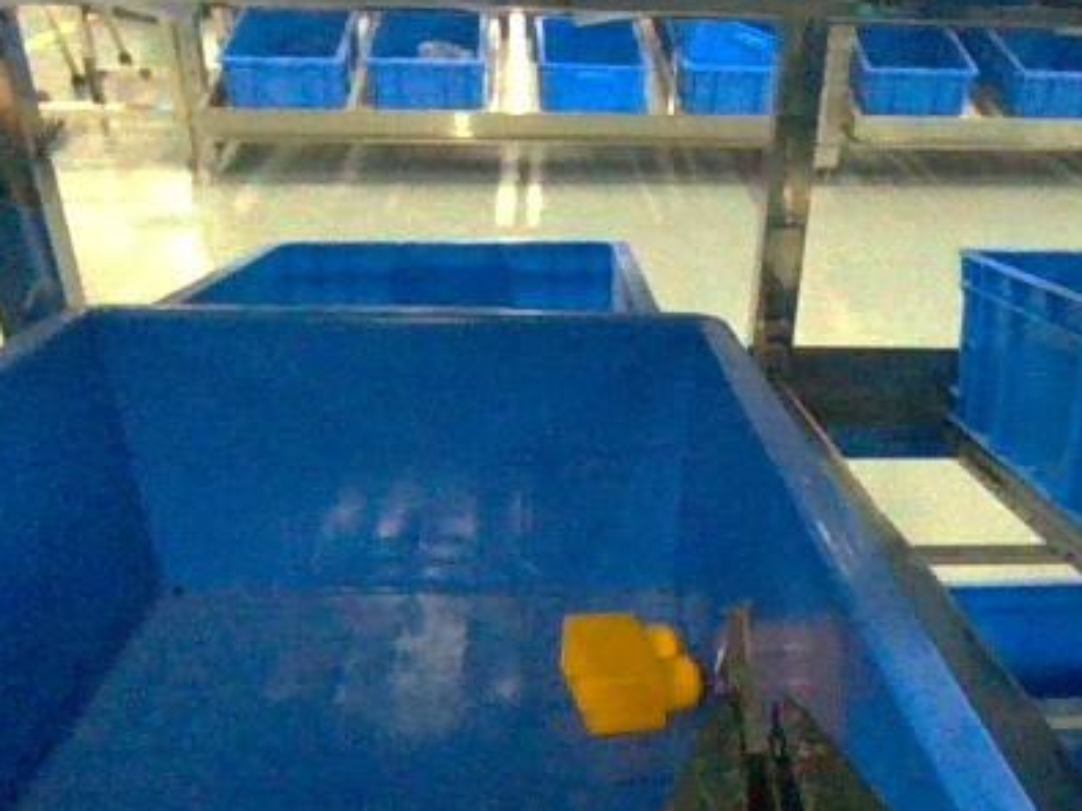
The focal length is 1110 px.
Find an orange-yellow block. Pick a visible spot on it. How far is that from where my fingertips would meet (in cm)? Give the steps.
Where the fingertips would meet: at (745, 739), depth ≈ 10.0 cm
Orange-yellow block: at (625, 669), depth ≈ 53.6 cm
Forward = object depth − fingertip depth = 53.6 − 10.0 = 43.6 cm
Right of the fingertips ≈ -2.0 cm
Down from the fingertips ≈ 6.5 cm
Straight-line distance = √(forward² + right² + down²) = √(43.6² + (-2.0)² + 6.5²) = 44.1 cm
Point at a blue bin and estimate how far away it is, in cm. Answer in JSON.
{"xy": [171, 732], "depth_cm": 52.7}
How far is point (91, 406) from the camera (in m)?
0.572
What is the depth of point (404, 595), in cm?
64.7
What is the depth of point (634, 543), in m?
0.653
